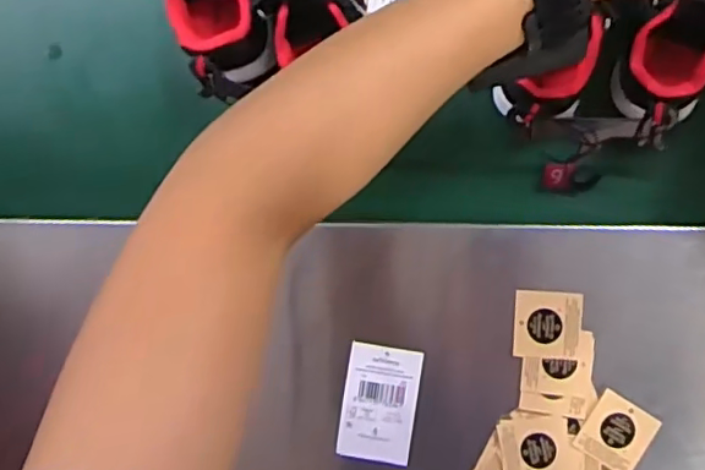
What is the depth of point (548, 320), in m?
0.466
